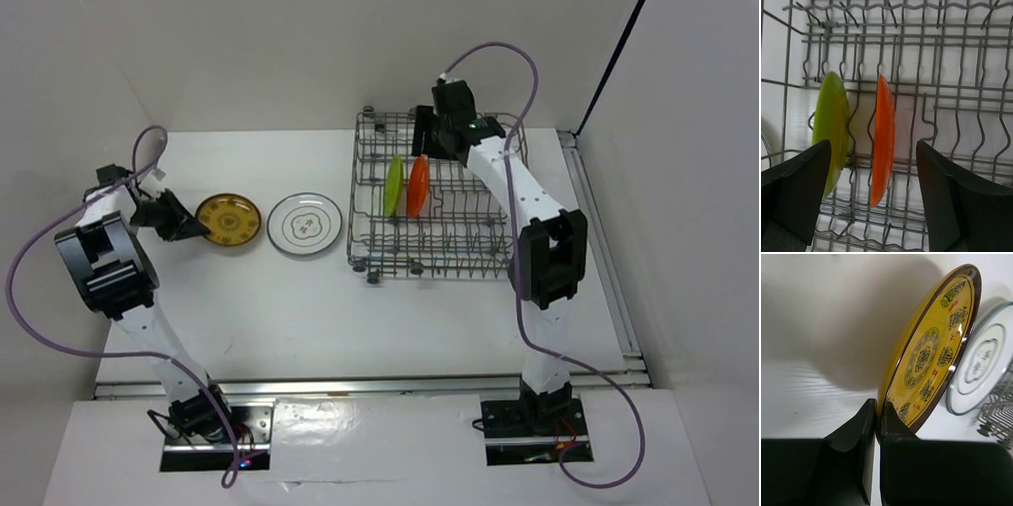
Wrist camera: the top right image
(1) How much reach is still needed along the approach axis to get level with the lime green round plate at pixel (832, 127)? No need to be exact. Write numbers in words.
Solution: Two inches.
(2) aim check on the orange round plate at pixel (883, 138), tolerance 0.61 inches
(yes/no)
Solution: No.
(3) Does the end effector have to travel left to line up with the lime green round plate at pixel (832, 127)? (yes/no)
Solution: Yes.
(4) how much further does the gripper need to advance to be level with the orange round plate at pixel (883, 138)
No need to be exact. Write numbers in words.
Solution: One inch.
